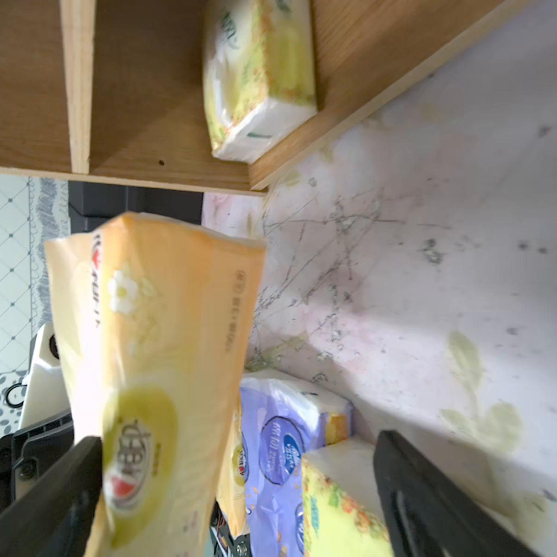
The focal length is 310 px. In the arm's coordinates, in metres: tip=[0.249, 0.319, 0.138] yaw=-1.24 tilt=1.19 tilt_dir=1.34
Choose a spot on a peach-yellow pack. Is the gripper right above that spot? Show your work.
Peach-yellow pack: pixel (152, 283)
Where the gripper would land: (476, 394)
Offset right in the picture: about 0.000 m
Offset up in the picture: about 0.047 m
Picture right, in the arm's axes = (cos(yaw), sin(yaw)) = (cos(-1.24), sin(-1.24)) = (0.325, -0.946)
Picture up, in the arm's axes = (-sin(yaw), cos(yaw)) = (0.946, 0.325)
Move = offset right * picture right + offset up * picture up = 0.000 * (0.325, -0.946) + 0.047 * (0.946, 0.325) = (0.044, 0.015) m
Target = tip + move = (0.249, 0.319) + (0.044, 0.015) = (0.293, 0.334) m
Distance to move = sqrt(0.044^2 + 0.015^2) = 0.046 m
Lined up (within 0.02 m)? 0.046 >= 0.02, so no
